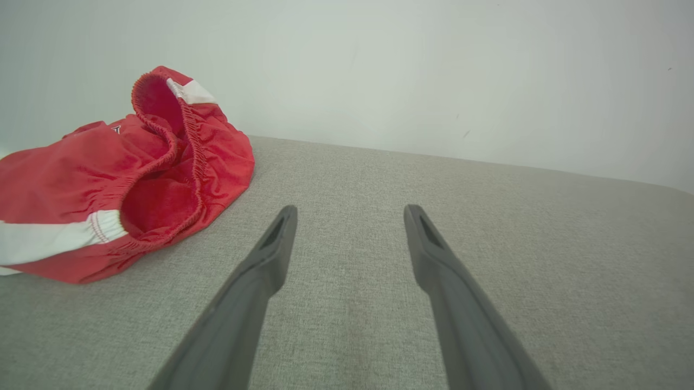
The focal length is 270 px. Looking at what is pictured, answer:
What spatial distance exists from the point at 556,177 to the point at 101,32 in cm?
88.6

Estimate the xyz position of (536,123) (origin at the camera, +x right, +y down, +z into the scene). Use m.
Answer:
(0.409, -0.185, 0.571)

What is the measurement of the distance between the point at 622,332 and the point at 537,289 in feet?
0.220

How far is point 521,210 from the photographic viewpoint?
0.315m

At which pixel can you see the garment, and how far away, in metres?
(120, 179), 0.194 metres

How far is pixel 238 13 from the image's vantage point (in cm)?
48.3

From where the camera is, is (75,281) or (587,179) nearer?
(75,281)

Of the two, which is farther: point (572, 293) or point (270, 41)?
point (270, 41)

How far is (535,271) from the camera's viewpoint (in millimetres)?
237

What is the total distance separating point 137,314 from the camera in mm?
179

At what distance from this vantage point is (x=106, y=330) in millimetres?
170

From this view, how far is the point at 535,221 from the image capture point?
29.9 centimetres

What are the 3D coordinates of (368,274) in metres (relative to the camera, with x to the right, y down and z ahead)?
(0.016, 0.055, 0.217)

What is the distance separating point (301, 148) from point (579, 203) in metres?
0.401

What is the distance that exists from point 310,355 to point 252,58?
554 mm

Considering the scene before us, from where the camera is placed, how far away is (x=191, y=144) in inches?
9.98

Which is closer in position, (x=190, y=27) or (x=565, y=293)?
(x=565, y=293)

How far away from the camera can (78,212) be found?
17.4 centimetres
